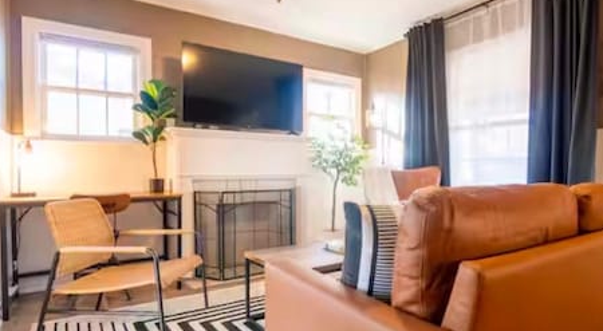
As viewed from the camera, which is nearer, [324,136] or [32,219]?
[32,219]

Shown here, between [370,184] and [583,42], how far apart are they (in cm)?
246

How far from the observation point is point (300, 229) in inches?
169

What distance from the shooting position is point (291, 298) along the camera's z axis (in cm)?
140

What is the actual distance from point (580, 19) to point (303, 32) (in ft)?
8.83

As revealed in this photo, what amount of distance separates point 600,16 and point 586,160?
1050 millimetres

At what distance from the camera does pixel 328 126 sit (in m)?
4.97

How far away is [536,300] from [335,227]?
3.60 m

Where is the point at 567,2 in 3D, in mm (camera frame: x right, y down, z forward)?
(1977, -1212, 2958)

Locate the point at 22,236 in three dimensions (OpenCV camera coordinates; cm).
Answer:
(-214, 55, 333)

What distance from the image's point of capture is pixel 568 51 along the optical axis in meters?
2.93

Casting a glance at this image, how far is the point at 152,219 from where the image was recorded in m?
3.82

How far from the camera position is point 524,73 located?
3.39 metres

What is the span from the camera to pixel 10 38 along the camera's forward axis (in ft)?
11.0

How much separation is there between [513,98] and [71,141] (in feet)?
12.3

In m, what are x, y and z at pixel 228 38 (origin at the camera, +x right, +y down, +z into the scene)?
(-0.73, -1.29, 4.34)

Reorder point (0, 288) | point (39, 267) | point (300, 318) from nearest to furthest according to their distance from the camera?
point (300, 318) < point (0, 288) < point (39, 267)

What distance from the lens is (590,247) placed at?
3.93ft

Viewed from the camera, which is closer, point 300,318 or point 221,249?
point 300,318

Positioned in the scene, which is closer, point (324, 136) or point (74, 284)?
point (74, 284)

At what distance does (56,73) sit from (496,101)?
3.76 m

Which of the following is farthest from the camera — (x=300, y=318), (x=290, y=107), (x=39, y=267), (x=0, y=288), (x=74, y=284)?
(x=290, y=107)

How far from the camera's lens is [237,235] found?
4115 millimetres
